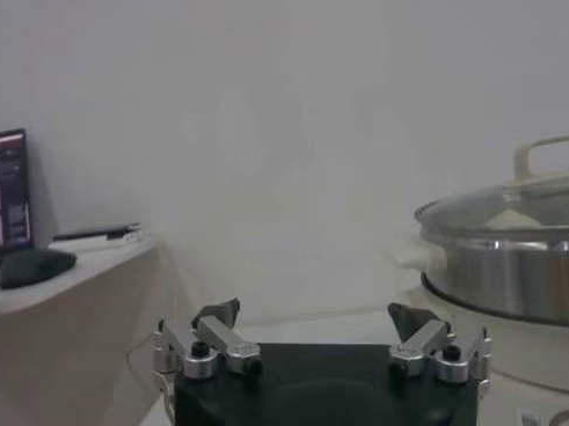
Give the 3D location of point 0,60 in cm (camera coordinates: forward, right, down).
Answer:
(77.5, -56.3, -30.2)

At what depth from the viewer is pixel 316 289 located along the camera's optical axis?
727 mm

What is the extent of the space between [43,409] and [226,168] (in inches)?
26.48

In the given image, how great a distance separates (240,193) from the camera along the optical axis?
28.64 inches

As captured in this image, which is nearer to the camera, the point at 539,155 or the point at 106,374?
the point at 539,155

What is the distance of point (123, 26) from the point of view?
728 mm

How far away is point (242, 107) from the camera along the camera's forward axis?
708mm

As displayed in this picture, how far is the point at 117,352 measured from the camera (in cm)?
79.7

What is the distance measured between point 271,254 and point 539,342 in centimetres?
50.1

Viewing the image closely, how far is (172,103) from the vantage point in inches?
28.68

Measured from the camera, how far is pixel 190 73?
0.717m

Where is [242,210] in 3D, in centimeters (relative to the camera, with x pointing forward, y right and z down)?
(73.0, -7.8, -0.5)

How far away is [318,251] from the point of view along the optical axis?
2.355 ft

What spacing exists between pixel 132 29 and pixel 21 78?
0.830 feet

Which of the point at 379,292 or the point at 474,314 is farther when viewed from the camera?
the point at 379,292

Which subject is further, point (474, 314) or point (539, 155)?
point (539, 155)

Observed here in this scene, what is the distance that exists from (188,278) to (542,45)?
0.756m

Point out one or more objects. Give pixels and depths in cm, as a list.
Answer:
- cover [542,200]: 45.7 cm
